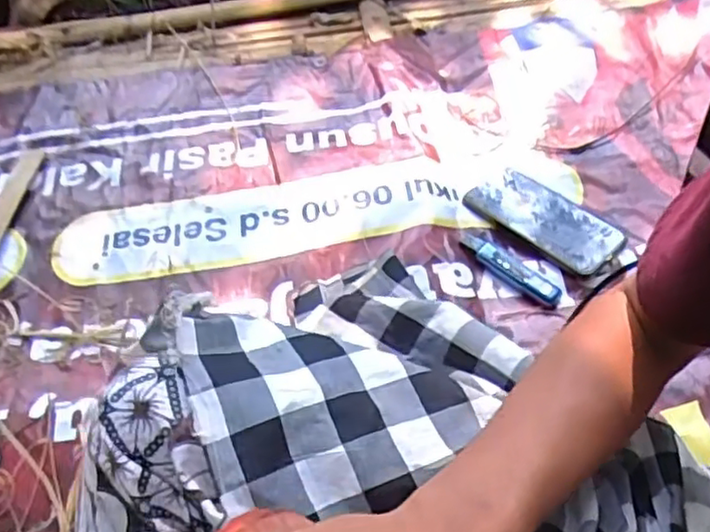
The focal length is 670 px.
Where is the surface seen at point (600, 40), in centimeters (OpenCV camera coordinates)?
(33.5, -30.8, 90.1)

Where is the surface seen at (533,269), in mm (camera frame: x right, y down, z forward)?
(185, 4, 686)

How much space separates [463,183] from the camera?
76.4 centimetres

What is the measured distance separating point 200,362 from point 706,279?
0.284 m

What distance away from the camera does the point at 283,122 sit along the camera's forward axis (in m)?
0.862

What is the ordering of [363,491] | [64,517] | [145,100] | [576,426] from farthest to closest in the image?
1. [145,100]
2. [64,517]
3. [363,491]
4. [576,426]

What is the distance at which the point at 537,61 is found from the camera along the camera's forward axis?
0.891m

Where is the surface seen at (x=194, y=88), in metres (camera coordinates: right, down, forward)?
(-0.223, -0.246, 0.930)

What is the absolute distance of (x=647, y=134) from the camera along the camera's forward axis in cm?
79.0

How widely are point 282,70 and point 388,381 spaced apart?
0.630 m

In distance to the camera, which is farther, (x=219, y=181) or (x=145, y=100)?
(x=145, y=100)

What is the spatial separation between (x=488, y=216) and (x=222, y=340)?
401mm

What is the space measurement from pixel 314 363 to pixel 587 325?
0.562ft

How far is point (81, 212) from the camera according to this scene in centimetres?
81.4

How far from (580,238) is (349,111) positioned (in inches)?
13.30

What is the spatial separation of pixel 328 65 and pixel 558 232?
1.335 feet

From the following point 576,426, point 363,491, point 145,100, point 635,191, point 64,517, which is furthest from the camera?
point 145,100

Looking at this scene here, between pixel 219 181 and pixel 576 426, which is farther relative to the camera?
pixel 219 181

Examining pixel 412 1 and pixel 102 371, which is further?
pixel 412 1

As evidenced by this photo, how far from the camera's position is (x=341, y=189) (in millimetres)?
768

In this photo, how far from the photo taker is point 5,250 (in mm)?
758

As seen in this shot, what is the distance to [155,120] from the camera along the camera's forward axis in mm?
894

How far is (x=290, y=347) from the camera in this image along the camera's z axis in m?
0.435
